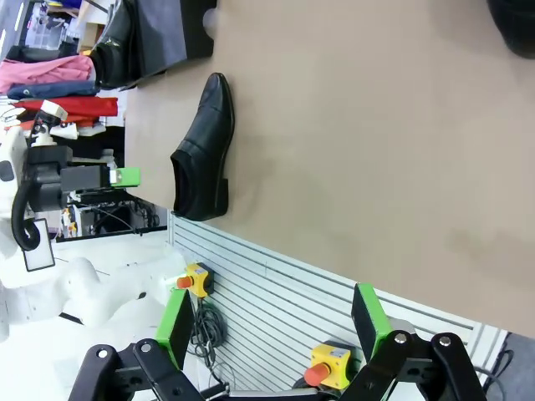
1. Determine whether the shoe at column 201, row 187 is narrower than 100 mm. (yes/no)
yes
